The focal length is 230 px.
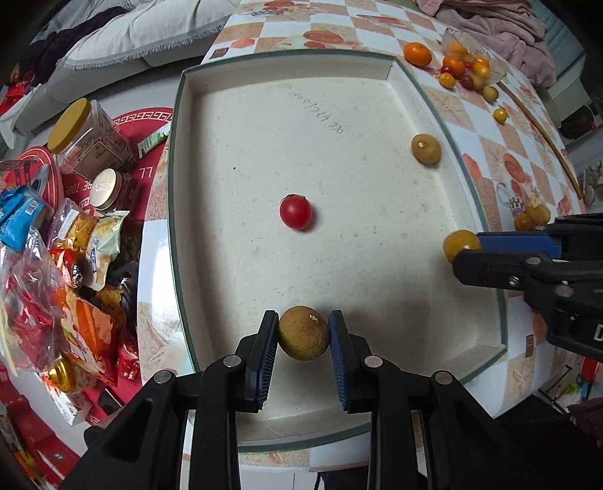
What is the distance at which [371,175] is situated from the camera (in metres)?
0.164

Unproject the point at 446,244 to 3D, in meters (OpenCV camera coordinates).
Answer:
(0.082, -0.007, 0.116)

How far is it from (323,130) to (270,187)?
6.7 centimetres

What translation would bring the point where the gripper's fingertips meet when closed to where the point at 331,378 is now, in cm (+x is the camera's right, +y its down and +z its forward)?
(1.9, 4.7, 1.0)

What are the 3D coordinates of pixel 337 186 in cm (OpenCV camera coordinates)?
(2.4, -5.1, 16.0)

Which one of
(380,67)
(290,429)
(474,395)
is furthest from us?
(380,67)

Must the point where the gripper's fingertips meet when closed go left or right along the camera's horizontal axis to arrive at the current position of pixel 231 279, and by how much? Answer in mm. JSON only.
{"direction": "left", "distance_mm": 47}

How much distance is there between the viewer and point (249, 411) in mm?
66

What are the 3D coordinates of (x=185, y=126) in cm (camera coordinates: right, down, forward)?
(-9.4, -10.4, 14.6)

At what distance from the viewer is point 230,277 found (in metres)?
0.146

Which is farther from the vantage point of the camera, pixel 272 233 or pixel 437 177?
pixel 437 177

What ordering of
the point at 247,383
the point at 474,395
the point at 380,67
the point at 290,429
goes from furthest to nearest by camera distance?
the point at 380,67 > the point at 474,395 > the point at 290,429 > the point at 247,383

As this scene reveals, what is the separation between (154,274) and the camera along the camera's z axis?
0.147 m

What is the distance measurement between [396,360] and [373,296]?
51 mm

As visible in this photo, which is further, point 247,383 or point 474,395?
point 474,395

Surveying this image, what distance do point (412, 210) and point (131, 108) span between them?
0.718 metres

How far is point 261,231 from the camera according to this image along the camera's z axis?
151mm

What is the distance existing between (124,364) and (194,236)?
273 millimetres

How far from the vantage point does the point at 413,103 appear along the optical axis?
16.9 centimetres

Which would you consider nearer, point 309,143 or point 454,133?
point 309,143

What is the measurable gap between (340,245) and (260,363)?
3.84 inches

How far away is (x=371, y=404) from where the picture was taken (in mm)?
66

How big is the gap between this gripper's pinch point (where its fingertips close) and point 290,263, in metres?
0.037

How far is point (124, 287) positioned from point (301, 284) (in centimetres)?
27.4

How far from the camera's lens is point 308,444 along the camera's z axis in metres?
0.100

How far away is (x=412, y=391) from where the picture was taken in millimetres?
65

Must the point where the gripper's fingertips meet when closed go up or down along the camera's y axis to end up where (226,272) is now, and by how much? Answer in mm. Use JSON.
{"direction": "up", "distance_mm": 25}
